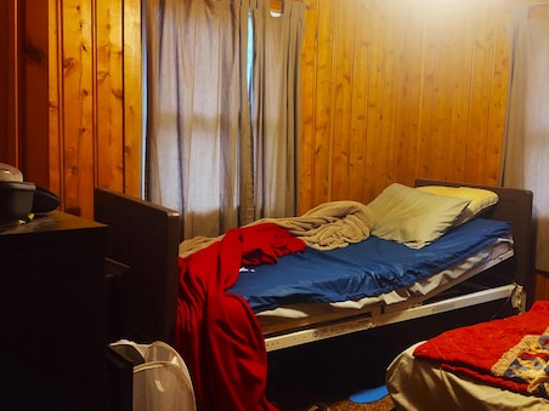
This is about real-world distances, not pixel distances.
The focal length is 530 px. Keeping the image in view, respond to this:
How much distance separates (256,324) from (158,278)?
41 centimetres

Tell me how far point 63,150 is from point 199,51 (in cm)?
91

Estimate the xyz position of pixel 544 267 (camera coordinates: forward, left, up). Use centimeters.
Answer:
(318, -168, -38)

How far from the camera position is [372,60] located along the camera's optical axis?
12.4ft

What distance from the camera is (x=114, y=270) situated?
1.82 meters

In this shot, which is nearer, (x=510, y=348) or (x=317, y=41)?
(x=510, y=348)

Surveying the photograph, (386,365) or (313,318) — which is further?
(386,365)

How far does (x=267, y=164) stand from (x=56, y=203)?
227cm

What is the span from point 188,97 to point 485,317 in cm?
211

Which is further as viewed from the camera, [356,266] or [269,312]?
[356,266]

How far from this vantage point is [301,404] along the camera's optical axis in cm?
239

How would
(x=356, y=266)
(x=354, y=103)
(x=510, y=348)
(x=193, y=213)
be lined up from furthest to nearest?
(x=354, y=103) → (x=193, y=213) → (x=356, y=266) → (x=510, y=348)

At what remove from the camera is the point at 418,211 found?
3090 mm

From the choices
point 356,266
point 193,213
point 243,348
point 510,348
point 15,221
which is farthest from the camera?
point 193,213

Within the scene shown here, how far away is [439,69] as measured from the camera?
3783mm

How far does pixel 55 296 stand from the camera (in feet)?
3.03

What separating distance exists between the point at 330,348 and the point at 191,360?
0.89 m

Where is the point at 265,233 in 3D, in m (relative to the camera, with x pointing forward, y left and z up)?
(2.79, 0.04, -0.14)

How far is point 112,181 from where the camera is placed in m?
2.99

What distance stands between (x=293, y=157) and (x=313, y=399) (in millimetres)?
1543

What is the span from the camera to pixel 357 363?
2584 millimetres

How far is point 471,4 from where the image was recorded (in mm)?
3570

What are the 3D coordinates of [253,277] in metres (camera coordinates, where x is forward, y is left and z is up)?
(2.30, 0.09, -0.31)
